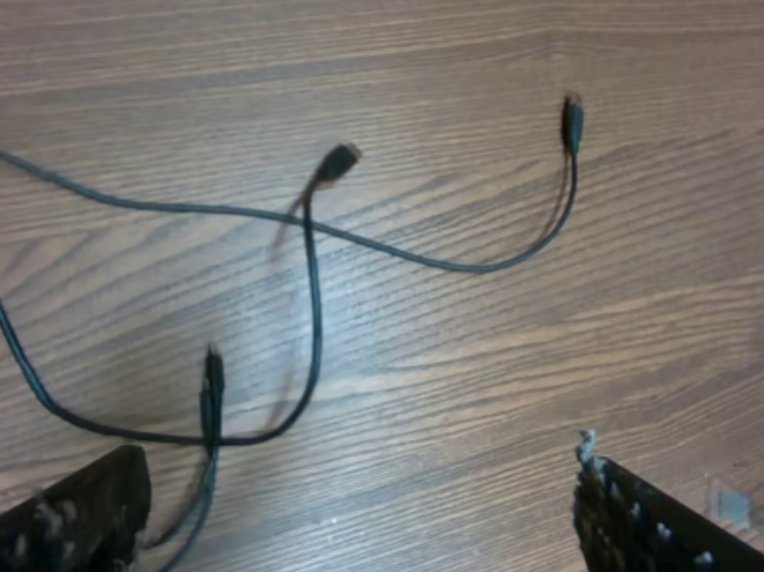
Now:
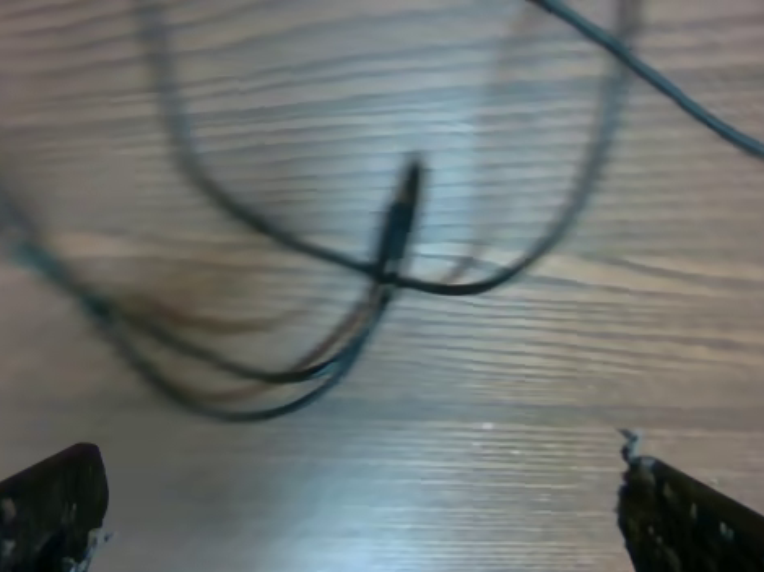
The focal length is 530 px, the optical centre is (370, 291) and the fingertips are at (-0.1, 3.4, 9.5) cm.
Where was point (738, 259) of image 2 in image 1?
[470, 341]
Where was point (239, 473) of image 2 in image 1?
out of view
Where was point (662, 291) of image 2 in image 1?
[427, 380]
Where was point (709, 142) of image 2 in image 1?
[421, 272]
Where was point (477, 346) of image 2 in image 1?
[304, 464]
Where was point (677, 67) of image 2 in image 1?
[383, 231]
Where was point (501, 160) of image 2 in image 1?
[283, 326]
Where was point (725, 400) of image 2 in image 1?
[499, 441]
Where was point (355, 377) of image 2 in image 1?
[217, 518]
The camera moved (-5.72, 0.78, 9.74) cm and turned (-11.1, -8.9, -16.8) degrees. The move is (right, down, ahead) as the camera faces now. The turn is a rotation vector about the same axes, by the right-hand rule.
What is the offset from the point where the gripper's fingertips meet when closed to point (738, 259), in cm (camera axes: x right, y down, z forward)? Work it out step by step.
Same point in image 1: (470, 341)
Lens distortion: small
With the camera's turn undone = (470, 341) rotated by (11.1, 8.9, 16.8) degrees = (552, 279)
Parallax in x = 552 - 738 = -186 px
Pixels from centre = 552 - 370 = 182 px
Depth = (focal length * move right - pixels from centre * move ahead) / parallax = (530 * (-5.72) - 182 * 9.74) / (-186) = (-3031.6 - 1772.68) / (-186) = -4804.28 / (-186) = 25.8 cm
Right of the camera ≈ 18.1 cm
Down from the camera ≈ -1.6 cm
From the fingertips = (right, down, depth) - fingertips = (18.1, -1.6, 25.8) - (-0.1, 3.4, 9.5) = (18.2, -5.0, 16.3) cm
Would closing now pinch that exact spot? no
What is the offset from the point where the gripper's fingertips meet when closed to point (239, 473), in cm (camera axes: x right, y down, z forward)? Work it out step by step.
Same point in image 1: out of view, so can't triangulate
Estimated depth ≈ 24.0 cm
Right of the camera = (x - centre x) * depth / focal length = (239 - 370) * 24.0 / 530 = -5.9 cm
Down from the camera = (y - centre y) * depth / focal length = (473 - 291) * 24.0 / 530 = 8.2 cm
From the fingertips = (right, down, depth) - fingertips = (-5.9, 8.2, 24.0) - (-0.1, 3.4, 9.5) = (-5.8, 4.8, 14.5) cm
Would closing now pinch that exact spot? no
